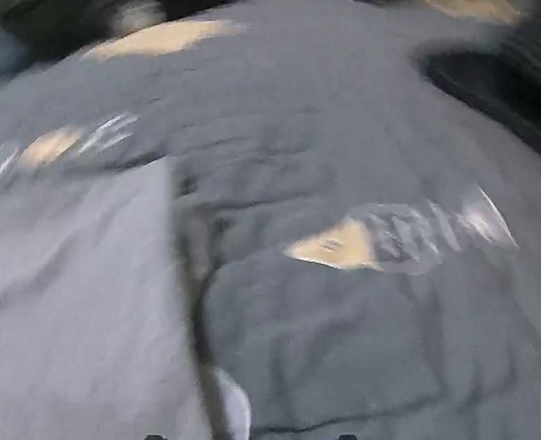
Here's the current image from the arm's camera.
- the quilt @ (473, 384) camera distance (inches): 8.8
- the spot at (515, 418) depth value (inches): 8.1
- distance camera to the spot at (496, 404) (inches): 8.4
